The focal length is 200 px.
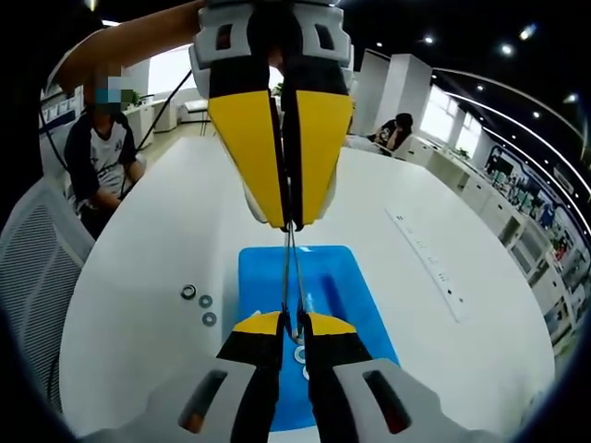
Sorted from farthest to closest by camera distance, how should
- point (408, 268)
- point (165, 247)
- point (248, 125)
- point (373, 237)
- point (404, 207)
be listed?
point (404, 207) → point (373, 237) → point (408, 268) → point (165, 247) → point (248, 125)

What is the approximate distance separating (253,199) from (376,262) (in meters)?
0.267

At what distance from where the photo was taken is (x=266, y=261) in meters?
0.200

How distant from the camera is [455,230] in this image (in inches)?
16.52

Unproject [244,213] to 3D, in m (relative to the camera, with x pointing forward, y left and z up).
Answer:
(0.316, 0.089, 0.020)

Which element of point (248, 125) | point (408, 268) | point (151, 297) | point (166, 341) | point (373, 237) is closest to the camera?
point (248, 125)

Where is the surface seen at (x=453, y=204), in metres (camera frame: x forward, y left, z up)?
(0.577, -0.606, 0.082)

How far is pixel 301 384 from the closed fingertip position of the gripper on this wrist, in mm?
86

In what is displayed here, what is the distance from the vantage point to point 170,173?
38.2 centimetres

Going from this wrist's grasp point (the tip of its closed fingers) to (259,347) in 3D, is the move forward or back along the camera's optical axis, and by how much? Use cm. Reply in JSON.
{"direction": "back", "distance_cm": 5.6}

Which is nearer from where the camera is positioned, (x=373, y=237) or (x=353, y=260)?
(x=353, y=260)

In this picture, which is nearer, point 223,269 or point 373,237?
point 223,269

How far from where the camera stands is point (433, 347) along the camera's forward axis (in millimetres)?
172

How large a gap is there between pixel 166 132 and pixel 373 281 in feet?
14.731

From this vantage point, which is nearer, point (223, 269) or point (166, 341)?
point (166, 341)

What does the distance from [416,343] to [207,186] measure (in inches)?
17.33

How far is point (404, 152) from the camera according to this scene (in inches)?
126.54

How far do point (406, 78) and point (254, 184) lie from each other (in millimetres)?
4559

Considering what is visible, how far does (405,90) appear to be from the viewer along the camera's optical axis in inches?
112.27

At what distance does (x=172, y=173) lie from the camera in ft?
1.250

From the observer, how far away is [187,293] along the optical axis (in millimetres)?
188

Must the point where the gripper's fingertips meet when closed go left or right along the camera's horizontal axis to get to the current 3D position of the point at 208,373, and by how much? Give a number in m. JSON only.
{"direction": "left", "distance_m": 0.034}

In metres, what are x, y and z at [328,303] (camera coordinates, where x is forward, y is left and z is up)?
(0.213, -0.036, -0.090)

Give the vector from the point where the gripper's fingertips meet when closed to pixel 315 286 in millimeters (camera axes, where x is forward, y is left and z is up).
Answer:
(103, -17, -12)

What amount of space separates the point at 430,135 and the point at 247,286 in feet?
17.519

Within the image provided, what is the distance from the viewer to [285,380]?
0.137m

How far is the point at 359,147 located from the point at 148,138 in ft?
11.049
